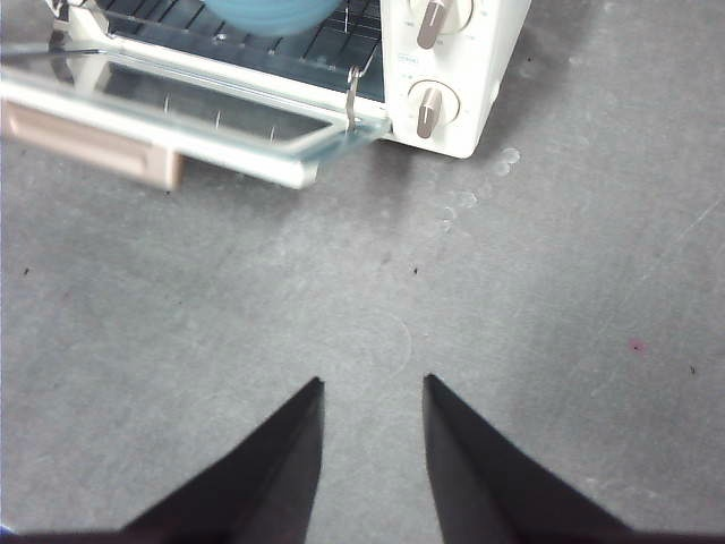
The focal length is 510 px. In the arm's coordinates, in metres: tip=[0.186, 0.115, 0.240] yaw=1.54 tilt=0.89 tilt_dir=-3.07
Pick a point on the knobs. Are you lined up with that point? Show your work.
Knobs: pixel (432, 108)
Going straight down, the gripper lands at: (412, 497)
Gap right in the picture ≈ 0.023 m
Gap up in the picture ≈ 0.224 m
Picture right, in the arm's axes = (cos(yaw), sin(yaw)) = (cos(1.54), sin(1.54)) = (0.031, 1.000)
Picture up, in the arm's axes = (-sin(yaw), cos(yaw)) = (-1.000, 0.031)
Move = gap right * picture right + gap up * picture up = 0.023 * (0.031, 1.000) + 0.224 * (-1.000, 0.031) = (-0.223, 0.030) m
New position = tip + move = (0.186, 0.115) + (-0.223, 0.030) = (-0.037, 0.145) m
Distance to move = sqrt((-0.223)^2 + 0.030^2) = 0.225 m
Lined up (within 0.02 m)? 0.225 >= 0.02, so no
